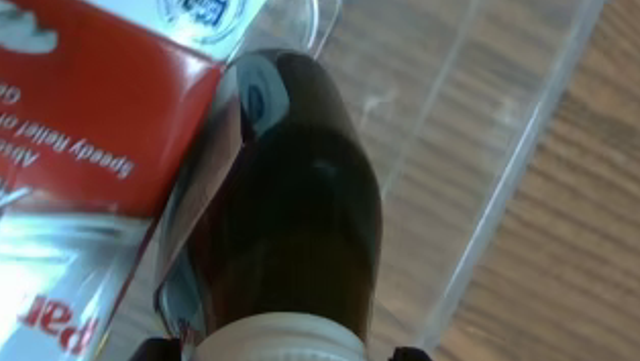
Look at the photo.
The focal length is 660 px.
Q1. What depth does the camera see the surface at [453, 127] at?
a) 1.7 in
b) 9.5 in
c) 5.4 in
d) 3.0 in
A1. b)

Q2. Give an estimate of the distance between the surface at [453, 127] and the surface at [51, 294].
a) 3.1 in
b) 12.4 in
c) 1.5 in
d) 6.2 in
A2. d)

Q3. The surface at [600, 270]: how much farther than the surface at [54, 268]?
a) 11.8 in
b) 1.6 in
c) 3.1 in
d) 6.1 in
A3. d)

Q4. Tell me the distance from the camera to the surface at [341, 41].
a) 8.5 in
b) 4.6 in
c) 2.5 in
A4. a)

Q5. For my depth test, please say which of the surface at [441, 35] and the surface at [51, 294] is the farther object.
a) the surface at [51, 294]
b) the surface at [441, 35]
A5. b)

Q6. Quick sanity check: the surface at [559, 241] more than 6 in out from the camera?
a) No
b) Yes
A6. b)

